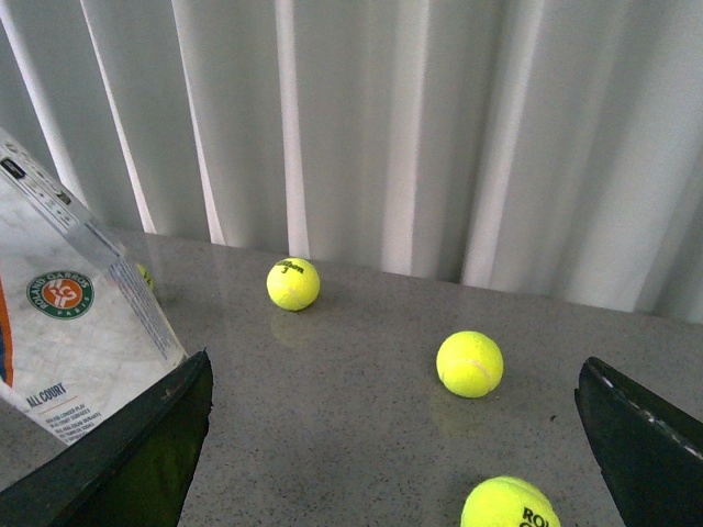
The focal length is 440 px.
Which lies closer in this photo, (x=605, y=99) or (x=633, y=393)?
(x=633, y=393)

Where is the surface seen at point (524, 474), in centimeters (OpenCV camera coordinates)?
(15.3, 18.3, 38.4)

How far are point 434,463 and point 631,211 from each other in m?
0.400

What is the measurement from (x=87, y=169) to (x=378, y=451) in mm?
680

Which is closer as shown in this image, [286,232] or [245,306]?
[245,306]

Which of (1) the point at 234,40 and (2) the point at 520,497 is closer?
(2) the point at 520,497

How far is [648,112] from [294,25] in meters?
0.417

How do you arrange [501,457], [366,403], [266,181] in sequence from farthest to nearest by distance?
[266,181], [366,403], [501,457]

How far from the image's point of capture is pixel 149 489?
75mm

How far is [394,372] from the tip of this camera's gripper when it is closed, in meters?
0.403

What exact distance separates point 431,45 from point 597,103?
204 mm

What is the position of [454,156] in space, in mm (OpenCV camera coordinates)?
(136, -149, 579)

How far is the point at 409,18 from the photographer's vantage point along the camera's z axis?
1.616 ft

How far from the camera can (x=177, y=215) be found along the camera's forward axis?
29.56 inches

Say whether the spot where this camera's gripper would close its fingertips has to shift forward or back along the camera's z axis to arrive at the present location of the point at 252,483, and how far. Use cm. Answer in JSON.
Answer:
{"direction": "forward", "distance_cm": 27.4}

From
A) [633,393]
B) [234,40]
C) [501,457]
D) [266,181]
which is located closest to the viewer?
[633,393]

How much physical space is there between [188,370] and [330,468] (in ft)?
1.112

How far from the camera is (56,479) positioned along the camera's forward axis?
2.44 inches

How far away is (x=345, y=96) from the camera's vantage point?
567mm

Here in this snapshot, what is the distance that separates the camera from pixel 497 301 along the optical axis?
0.619 meters

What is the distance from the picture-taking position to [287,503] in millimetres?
360

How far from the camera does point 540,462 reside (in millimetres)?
395

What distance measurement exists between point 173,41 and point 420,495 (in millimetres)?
620

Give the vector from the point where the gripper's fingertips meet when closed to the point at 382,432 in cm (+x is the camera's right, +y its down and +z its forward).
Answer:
(2.2, 13.6, 32.2)

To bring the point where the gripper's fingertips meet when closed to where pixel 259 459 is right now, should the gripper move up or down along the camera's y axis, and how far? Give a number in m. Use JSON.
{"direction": "down", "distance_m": 0.151}

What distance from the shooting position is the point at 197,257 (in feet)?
2.302

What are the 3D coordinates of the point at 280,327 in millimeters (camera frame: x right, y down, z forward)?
(-91, 75, 557)
